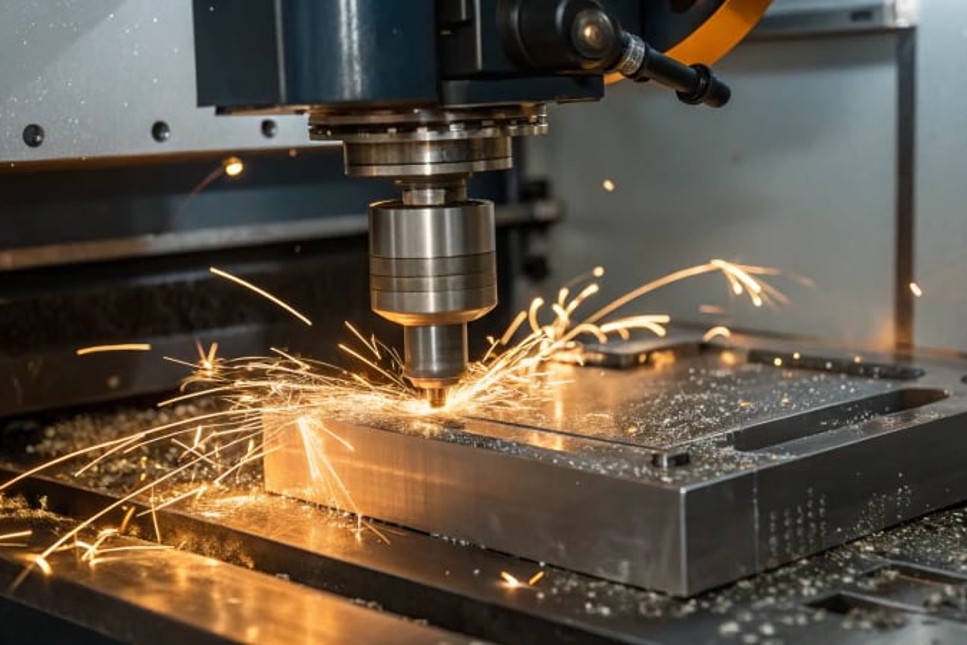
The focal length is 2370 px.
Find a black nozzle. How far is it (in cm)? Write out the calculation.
Position in the image: (675, 75)
Endpoints: (623, 46), (728, 99)
Apparent size = √((728 − 623)² + (99 − 46)²) = 118 px
True size ≈ 6.0 cm
Depth = focal length × true size / apparent size = 2370 × 6.0 / 118 = 120.5 cm
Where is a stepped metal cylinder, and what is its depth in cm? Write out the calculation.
Position in the image: (433, 281)
Endpoints: (430, 204), (433, 402)
Apparent size = √((433 − 430)² + (402 − 204)²) = 198 px
True size ≈ 10.2 cm
Depth = focal length × true size / apparent size = 2370 × 10.2 / 198 = 122.1 cm
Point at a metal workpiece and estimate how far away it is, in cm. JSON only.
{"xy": [694, 460], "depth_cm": 118.1}
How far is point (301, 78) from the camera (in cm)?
113.8
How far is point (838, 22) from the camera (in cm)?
154.8
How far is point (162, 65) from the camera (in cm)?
134.8
